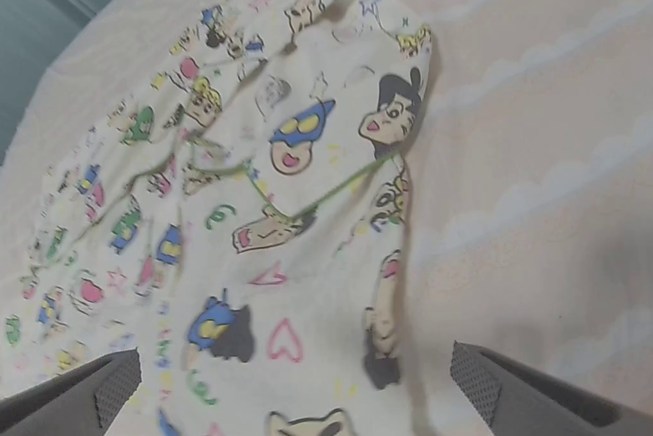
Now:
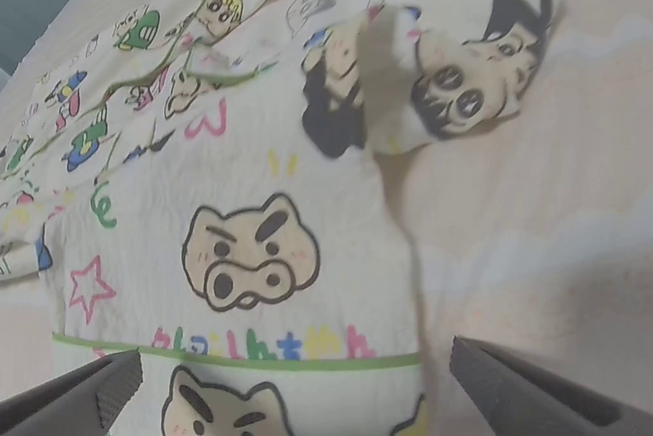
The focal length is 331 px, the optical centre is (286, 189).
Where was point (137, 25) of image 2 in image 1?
[133, 120]
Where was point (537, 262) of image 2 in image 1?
[436, 252]
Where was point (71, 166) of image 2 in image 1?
[118, 250]
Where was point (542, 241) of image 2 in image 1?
[437, 239]
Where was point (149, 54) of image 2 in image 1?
[154, 146]
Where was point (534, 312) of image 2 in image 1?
[438, 280]
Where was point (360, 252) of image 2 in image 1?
[335, 268]
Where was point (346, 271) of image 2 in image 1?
[330, 280]
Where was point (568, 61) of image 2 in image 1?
[450, 112]
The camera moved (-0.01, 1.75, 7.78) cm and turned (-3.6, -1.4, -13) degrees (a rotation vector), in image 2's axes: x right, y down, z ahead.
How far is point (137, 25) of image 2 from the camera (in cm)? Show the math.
In image 1: (133, 120)
Lens distortion: too large to triangulate
Depth by eye ≈ 27.6 cm
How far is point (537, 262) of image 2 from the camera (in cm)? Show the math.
In image 1: (436, 252)
Lens distortion: too large to triangulate
Depth by eye ≈ 7.9 cm
